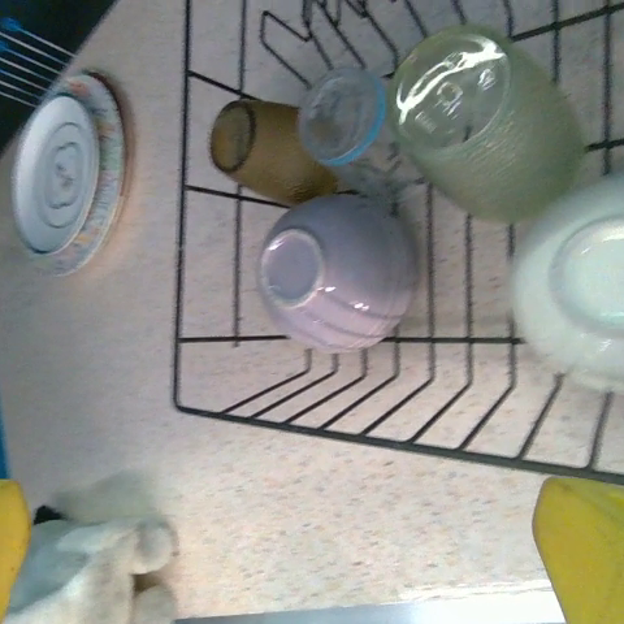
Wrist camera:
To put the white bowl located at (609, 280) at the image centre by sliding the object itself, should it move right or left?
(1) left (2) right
(1)
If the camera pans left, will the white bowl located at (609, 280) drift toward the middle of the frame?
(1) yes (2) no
(2)
